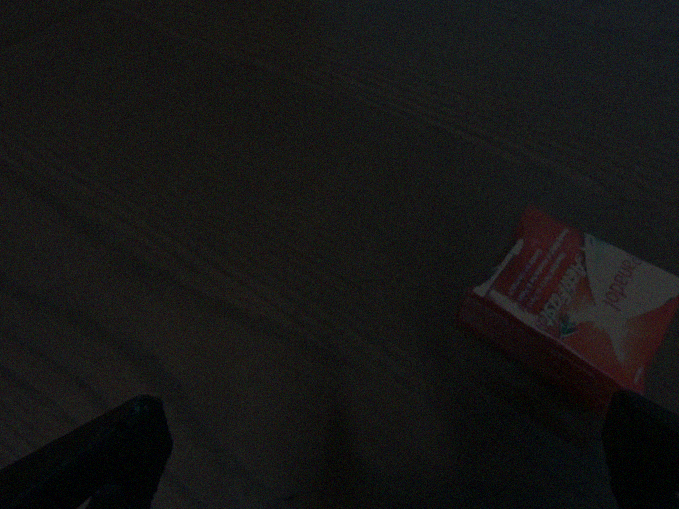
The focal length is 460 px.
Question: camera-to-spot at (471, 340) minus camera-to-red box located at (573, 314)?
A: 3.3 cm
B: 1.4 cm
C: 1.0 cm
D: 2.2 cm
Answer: A

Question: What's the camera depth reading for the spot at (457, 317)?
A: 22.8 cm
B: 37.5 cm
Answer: A

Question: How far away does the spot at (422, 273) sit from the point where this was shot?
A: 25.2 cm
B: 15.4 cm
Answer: A

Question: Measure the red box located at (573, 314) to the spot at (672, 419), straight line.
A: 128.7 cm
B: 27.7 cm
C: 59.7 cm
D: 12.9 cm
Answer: D

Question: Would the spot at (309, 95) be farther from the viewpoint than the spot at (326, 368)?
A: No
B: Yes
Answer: B

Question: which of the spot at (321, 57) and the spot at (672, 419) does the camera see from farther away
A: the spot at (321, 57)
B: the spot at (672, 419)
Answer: A

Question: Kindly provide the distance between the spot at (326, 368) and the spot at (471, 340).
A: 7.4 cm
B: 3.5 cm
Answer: A

